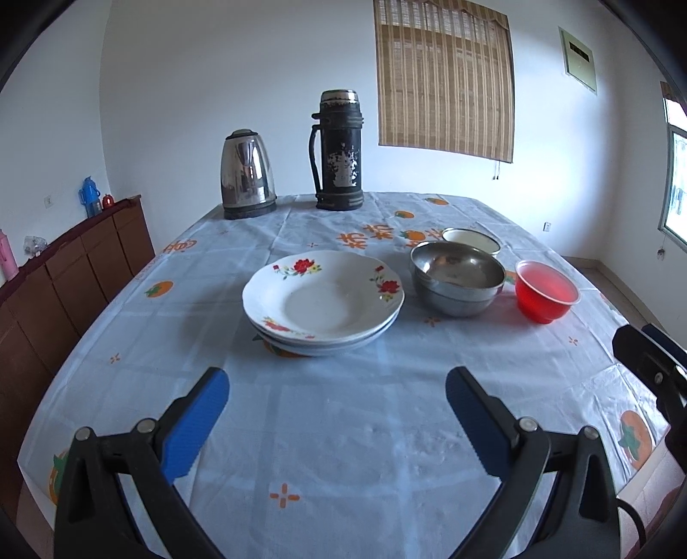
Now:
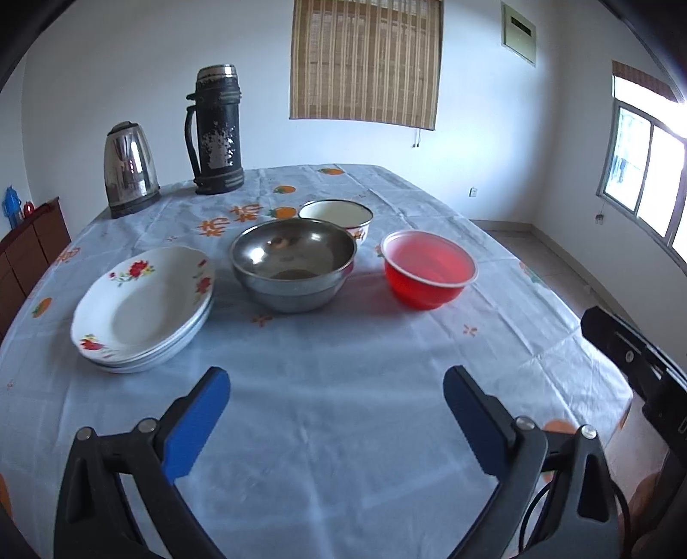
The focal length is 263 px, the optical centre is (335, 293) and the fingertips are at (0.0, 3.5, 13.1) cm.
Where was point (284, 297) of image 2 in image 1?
[463, 301]
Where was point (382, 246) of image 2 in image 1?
[515, 270]
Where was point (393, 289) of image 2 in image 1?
[522, 306]
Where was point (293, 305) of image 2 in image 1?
[463, 310]
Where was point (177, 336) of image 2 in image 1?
[382, 325]
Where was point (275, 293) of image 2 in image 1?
[457, 298]
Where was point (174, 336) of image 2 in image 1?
[383, 324]
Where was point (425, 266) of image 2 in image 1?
[546, 287]
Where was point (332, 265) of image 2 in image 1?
[485, 283]
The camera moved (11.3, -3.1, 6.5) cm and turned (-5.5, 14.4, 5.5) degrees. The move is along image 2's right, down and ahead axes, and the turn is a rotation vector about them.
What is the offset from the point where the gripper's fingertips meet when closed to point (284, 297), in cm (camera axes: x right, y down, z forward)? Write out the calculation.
Match in image 1: (463, 301)
Lens distortion: too large to triangulate
Depth by eye: about 22.5 cm
Right of the camera = (x - centre x) * depth / focal length = (284 - 335) * 22.5 / 263 = -4.4 cm
Down from the camera = (y - centre y) * depth / focal length = (297 - 293) * 22.5 / 263 = 0.3 cm
Offset = (right, down, depth) - fingertips = (-4.4, 0.3, 22.5) - (0.0, 3.5, 13.1) = (-4.4, -3.2, 9.4) cm
Between the fingers? no
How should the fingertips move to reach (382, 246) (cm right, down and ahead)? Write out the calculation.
Match in image 1: (515, 270)
Lens distortion: too large to triangulate
Depth by eye: about 28.0 cm
Right of the camera: about 5.1 cm
Down from the camera: about -5.2 cm
Offset = (right, down, depth) - fingertips = (5.1, -5.2, 28.0) - (0.0, 3.5, 13.1) = (5.1, -8.7, 14.9) cm
Between the fingers? no
